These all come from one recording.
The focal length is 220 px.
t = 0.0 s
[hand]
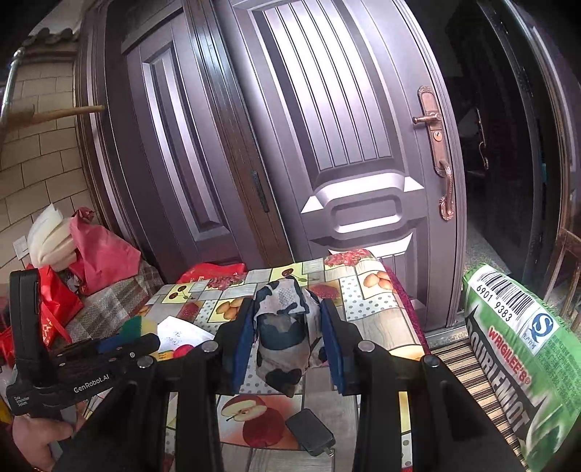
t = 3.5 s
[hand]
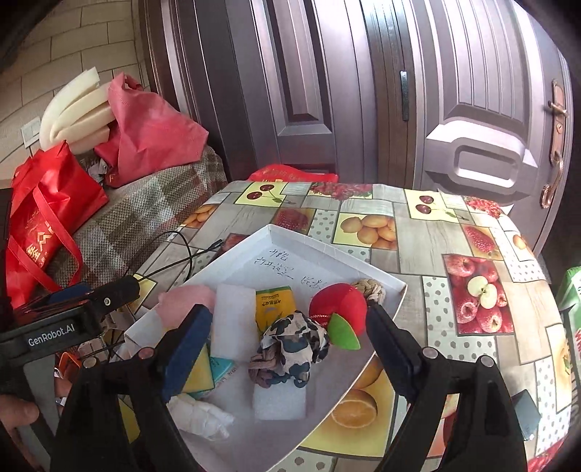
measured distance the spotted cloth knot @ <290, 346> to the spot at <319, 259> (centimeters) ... 18.4
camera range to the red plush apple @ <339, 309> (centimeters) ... 22.3
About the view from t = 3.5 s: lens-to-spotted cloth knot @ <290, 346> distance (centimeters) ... 18.6
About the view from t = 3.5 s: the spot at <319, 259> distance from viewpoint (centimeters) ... 35.0
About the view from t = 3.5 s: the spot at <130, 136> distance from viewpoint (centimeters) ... 40.7
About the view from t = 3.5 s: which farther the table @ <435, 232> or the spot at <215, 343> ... table @ <435, 232>
